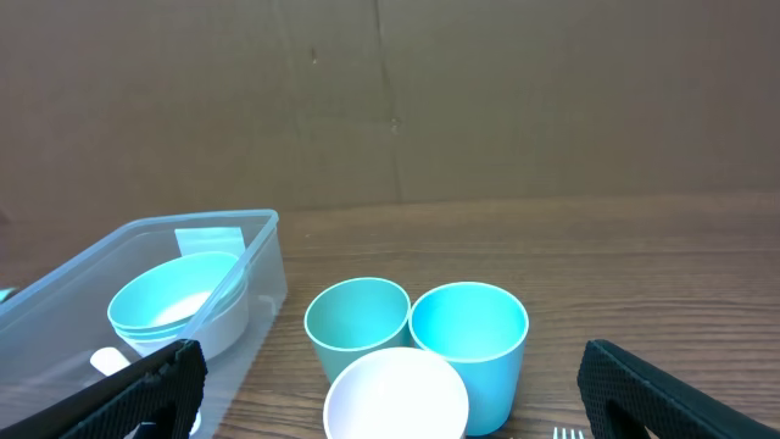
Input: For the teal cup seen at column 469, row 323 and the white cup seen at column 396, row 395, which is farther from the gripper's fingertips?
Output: teal cup
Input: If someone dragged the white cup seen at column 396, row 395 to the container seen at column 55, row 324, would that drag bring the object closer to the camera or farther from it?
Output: farther
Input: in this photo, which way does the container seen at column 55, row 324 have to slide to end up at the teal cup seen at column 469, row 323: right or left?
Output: right
